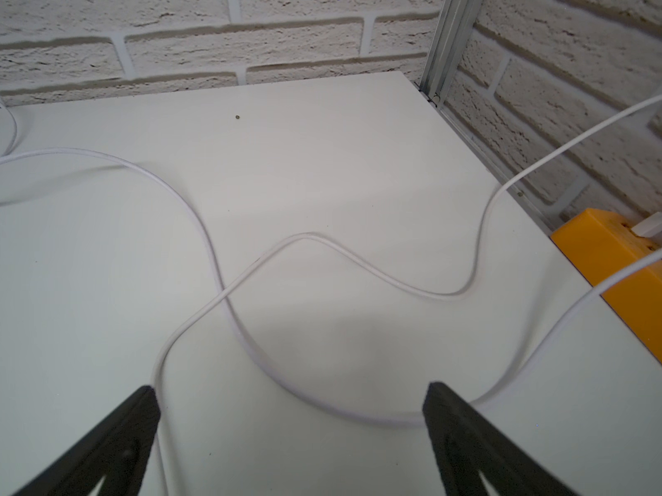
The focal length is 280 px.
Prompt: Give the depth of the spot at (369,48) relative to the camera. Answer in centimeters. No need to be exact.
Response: 39 cm

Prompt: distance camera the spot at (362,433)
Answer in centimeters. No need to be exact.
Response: 15 cm

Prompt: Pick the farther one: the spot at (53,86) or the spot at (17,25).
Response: the spot at (53,86)

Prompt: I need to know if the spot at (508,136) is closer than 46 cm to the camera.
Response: yep

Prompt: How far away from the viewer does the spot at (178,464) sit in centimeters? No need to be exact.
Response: 13 cm

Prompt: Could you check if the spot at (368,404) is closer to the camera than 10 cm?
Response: nope

